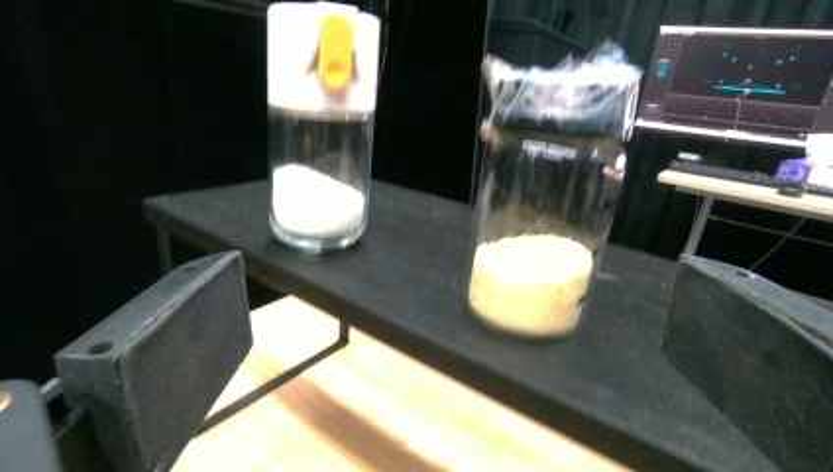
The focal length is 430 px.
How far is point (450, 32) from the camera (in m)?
1.295
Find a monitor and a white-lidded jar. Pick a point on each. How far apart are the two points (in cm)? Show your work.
Monitor: pixel (735, 89), depth ≈ 139.5 cm
White-lidded jar: pixel (323, 36), depth ≈ 19.5 cm
Difference in the image plane ≈ 117.1 cm
Depth difference = 139.5 - 19.5 = 120.0 cm
Straight-line distance = √(difference in the image plane² + depth difference²) = √(117.1² + 120.0²) = 167.7 cm
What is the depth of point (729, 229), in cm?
152.2
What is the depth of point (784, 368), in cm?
6.4
